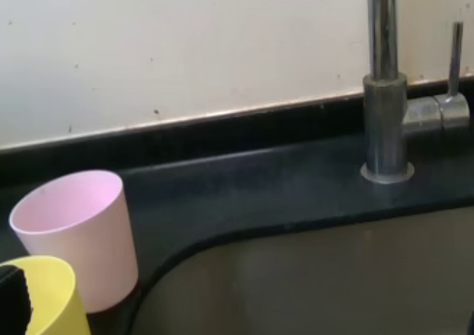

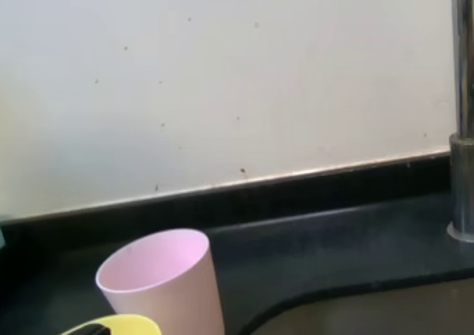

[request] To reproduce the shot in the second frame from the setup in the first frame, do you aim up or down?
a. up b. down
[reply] a
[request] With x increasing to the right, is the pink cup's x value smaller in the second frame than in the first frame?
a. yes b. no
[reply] b
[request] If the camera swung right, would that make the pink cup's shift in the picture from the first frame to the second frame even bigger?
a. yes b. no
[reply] b
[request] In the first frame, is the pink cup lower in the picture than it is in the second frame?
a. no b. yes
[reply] a
